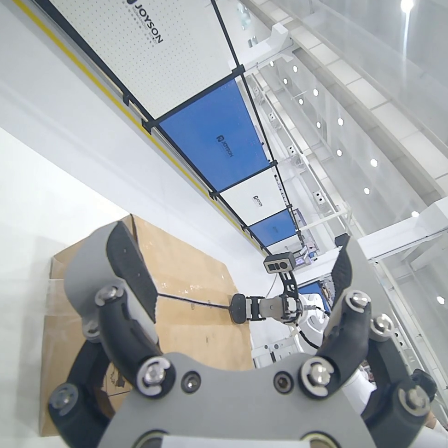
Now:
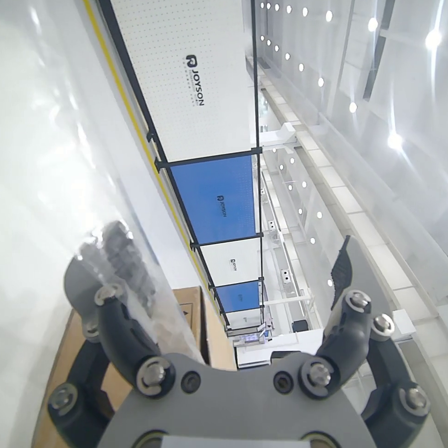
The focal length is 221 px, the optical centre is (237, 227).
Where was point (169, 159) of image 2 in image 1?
[155, 116]
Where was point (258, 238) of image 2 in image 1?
[273, 167]
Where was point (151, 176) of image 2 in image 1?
[145, 141]
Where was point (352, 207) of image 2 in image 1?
[375, 100]
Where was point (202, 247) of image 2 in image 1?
[222, 194]
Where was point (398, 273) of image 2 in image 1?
[439, 159]
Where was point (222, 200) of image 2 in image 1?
[223, 140]
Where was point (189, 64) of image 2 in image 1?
[129, 1]
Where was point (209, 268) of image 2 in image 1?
[236, 210]
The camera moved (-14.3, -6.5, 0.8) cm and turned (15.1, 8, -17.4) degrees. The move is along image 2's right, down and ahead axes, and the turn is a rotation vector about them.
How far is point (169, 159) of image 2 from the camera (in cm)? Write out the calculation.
In image 1: (155, 116)
Lens distortion: small
Corrected for the turn = (155, 116) rotated by (-15.1, -8, 17.4) degrees = (156, 155)
Disparity in x = 156 - 169 = -13 px
Pixels from centre = 156 - 237 = -81 px
Depth = (focal length * move right - pixels from centre * move ahead) / disparity = (221 * (-14.3) - (-81) * 0.8) / (-13) = (-3160.3 - (-64.8)) / (-13) = -3095.5 / (-13) = 238.1 cm
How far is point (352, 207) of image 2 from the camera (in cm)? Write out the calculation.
In image 1: (375, 100)
Lens distortion: too large to triangulate
Depth: about 965.7 cm
